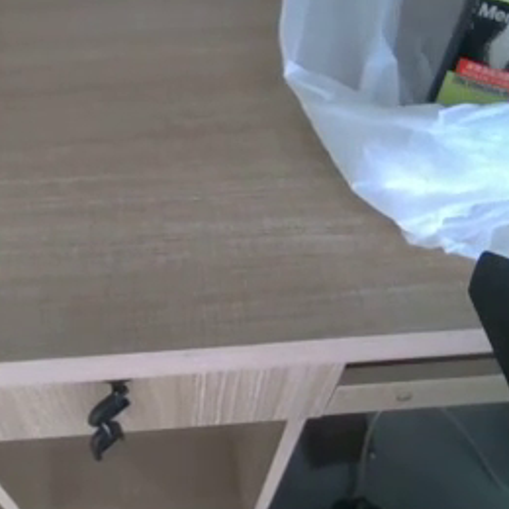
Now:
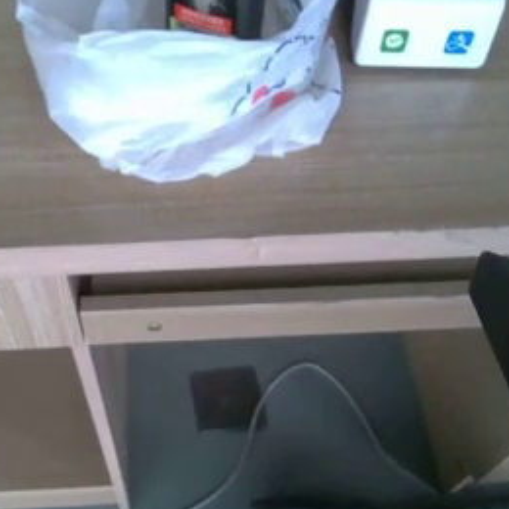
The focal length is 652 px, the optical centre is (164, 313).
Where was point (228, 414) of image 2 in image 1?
[336, 444]
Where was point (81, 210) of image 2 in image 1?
[393, 292]
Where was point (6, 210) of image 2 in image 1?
[311, 293]
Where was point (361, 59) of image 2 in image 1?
out of view
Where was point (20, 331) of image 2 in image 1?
[265, 407]
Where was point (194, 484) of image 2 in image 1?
out of view
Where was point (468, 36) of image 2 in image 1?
out of view
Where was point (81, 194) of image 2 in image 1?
[386, 273]
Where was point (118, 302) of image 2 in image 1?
[375, 375]
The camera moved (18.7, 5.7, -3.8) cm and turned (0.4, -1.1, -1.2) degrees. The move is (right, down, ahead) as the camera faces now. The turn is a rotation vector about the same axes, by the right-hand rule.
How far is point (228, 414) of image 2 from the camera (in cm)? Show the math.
Same point in image 1: (336, 444)
Lens distortion: small
Without the rotation = (336, 444) rotated by (-0.4, 1.1, 1.2) degrees = (347, 453)
Disparity in x = 347 - 228 = 119 px
Pixels from centre = 347 - 164 = 183 px
Depth = (focal length * move right - pixels from centre * move ahead) / disparity = (652 * 18.7 - 183 * (-3.8)) / 119 = (12192.4 - (-695.4)) / 119 = 12887.8 / 119 = 108.3 cm
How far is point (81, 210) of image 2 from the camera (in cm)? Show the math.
Same point in image 1: (393, 292)
Lens distortion: small
Without the rotation = (393, 292) rotated by (-0.4, 1.1, 1.2) degrees = (407, 301)
Disparity in x = 407 - 81 = 326 px
Pixels from centre = 407 - 164 = 243 px
Depth = (focal length * move right - pixels from centre * move ahead) / disparity = (652 * 18.7 - 243 * (-3.8)) / 326 = (12192.4 - (-923.4)) / 326 = 13115.8 / 326 = 40.2 cm
